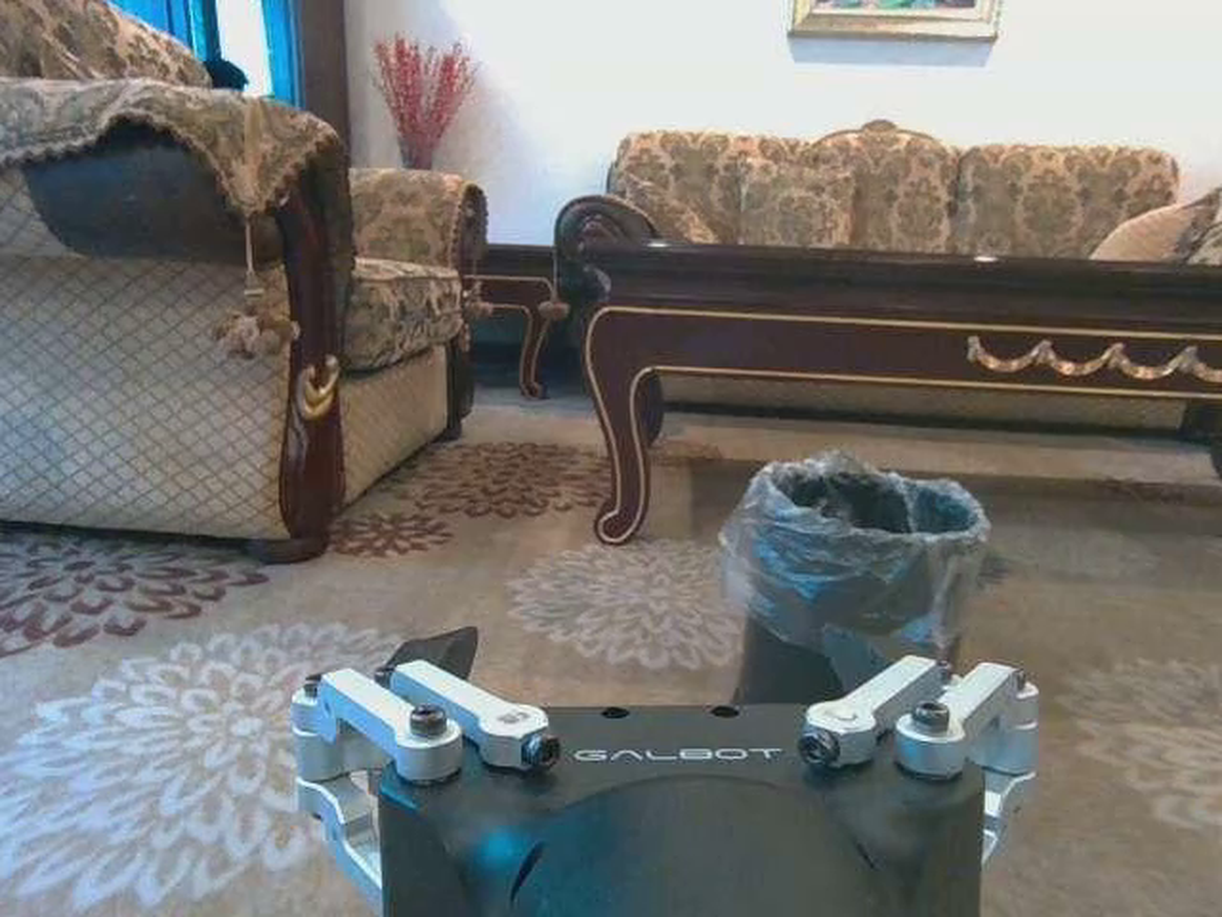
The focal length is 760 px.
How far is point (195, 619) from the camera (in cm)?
100.8
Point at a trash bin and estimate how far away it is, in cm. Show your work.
Pixel: (850, 558)
Endpoints: (724, 587), (982, 561)
Span in pixels = sqrt((982 - 724)**2 + (587 - 561)**2) = 259 px
Physical span ~ 24.1 cm
Depth = focal length * physical span / span in pixels = 760 * 24.1 / 259 = 70.7 cm
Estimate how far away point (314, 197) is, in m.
1.07
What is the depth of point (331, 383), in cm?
118.8
